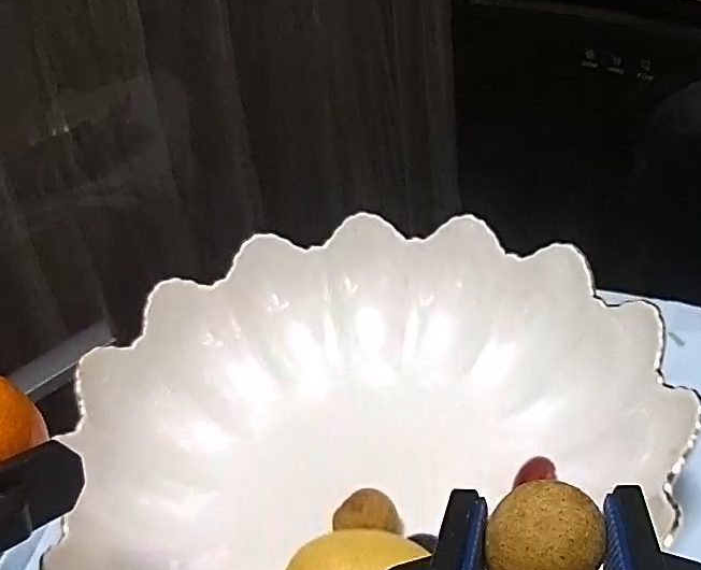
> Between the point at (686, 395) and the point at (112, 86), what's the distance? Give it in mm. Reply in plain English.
Estimated: 476 millimetres.
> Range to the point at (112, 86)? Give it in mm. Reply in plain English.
Its depth is about 505 millimetres.
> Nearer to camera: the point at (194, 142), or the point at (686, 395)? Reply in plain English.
The nearer one is the point at (686, 395).
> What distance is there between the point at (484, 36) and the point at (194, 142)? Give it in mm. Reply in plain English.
Estimated: 285 millimetres.
